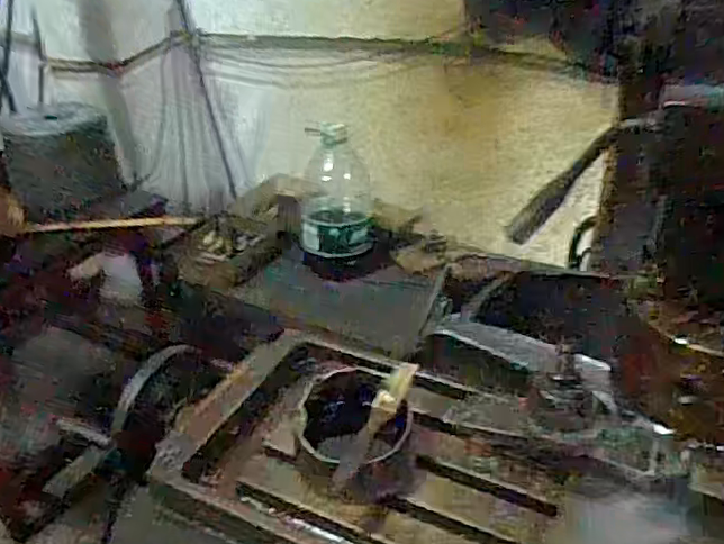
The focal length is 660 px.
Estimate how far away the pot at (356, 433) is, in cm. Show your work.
Edge pixels: (356, 366), (357, 503)
Actual size across the view ≈ 12.1 cm
Size in the image = √((357 - 356)² + (503 - 366)²) = 137 px
Depth = focal length · actual size / size in the image = 660 · 12.1 / 137 = 58.3 cm
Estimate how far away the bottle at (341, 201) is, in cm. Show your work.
Edge pixels: (337, 123), (337, 279)
Actual size across the view ≈ 37.6 cm
Size in the image = 279 - 123 = 156 px
Depth = focal length · actual size / size in the image = 660 · 37.6 / 156 = 159.1 cm
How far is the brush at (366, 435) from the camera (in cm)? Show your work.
Edge pixels: (411, 363), (333, 490)
Actual size across the view ≈ 13.1 cm
Size in the image = √((411 - 333)² + (490 - 363)²) = 149 px
Depth = focal length · actual size / size in the image = 660 · 13.1 / 149 = 58.0 cm
